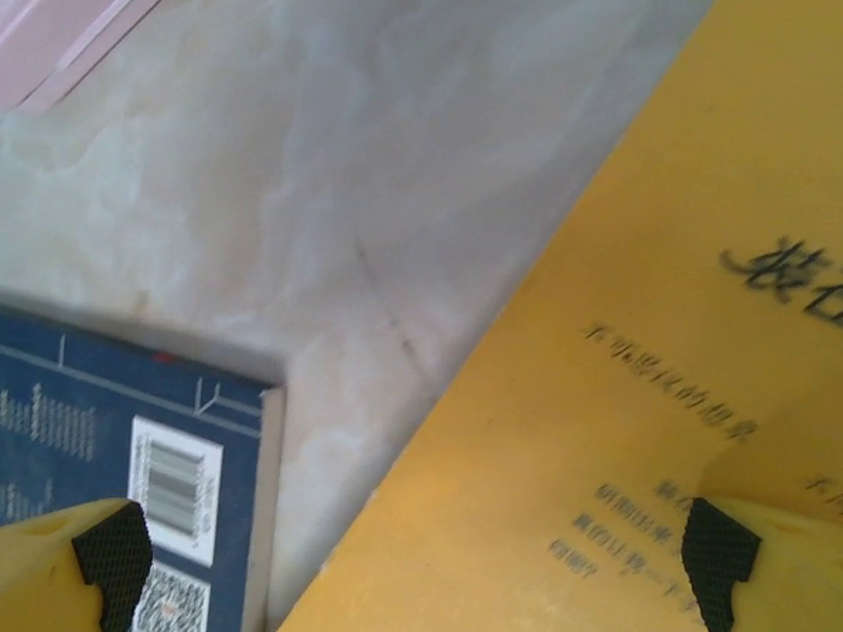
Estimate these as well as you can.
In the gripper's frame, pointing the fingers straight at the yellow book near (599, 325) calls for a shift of 3.1cm to the right and 2.9cm up.
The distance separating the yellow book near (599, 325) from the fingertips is 4.6cm.
